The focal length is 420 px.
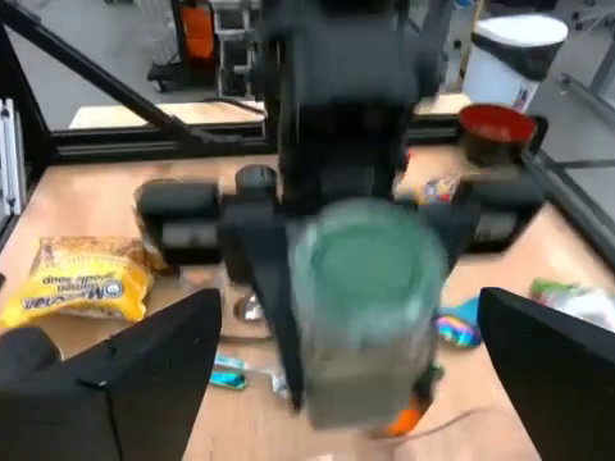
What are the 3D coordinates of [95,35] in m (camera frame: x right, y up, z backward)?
(-1.560, 1.438, -3.022)

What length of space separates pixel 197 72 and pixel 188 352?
8.945 ft

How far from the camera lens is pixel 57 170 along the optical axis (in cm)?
60.8

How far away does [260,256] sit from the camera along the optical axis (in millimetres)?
175

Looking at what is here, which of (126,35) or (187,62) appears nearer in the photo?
(187,62)

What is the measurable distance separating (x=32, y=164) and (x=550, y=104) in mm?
3079

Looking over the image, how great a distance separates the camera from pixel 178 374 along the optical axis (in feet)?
0.265

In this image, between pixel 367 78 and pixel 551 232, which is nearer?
pixel 367 78

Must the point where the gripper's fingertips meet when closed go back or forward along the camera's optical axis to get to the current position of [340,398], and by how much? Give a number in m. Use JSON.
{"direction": "forward", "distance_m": 0.042}

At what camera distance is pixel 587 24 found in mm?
3607

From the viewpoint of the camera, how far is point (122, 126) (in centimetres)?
67.6

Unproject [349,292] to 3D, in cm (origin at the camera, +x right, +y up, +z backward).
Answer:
(1.2, -1.8, -12.1)

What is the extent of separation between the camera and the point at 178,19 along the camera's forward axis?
2.367 meters

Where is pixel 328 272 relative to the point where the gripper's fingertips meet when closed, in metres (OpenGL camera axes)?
(-0.004, 0.006, -0.014)

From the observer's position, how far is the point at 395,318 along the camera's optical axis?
0.386 ft

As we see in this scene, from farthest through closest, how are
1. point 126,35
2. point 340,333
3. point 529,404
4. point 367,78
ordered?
point 126,35, point 367,78, point 340,333, point 529,404

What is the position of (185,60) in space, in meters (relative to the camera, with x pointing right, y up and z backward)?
(-0.746, 1.035, -2.515)

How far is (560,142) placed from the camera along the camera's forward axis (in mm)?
2422

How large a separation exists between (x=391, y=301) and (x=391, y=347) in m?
0.015

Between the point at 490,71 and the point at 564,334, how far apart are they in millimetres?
2260

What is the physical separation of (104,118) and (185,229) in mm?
620

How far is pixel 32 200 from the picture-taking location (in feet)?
1.834

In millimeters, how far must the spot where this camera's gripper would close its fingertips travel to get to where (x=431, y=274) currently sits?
30

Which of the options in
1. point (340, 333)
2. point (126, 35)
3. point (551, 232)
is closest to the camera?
point (340, 333)

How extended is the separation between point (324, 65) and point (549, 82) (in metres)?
3.531

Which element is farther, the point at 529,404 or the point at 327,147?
the point at 327,147

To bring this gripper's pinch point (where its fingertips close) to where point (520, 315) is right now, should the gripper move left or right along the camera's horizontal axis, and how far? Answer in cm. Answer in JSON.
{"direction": "right", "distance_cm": 3.5}
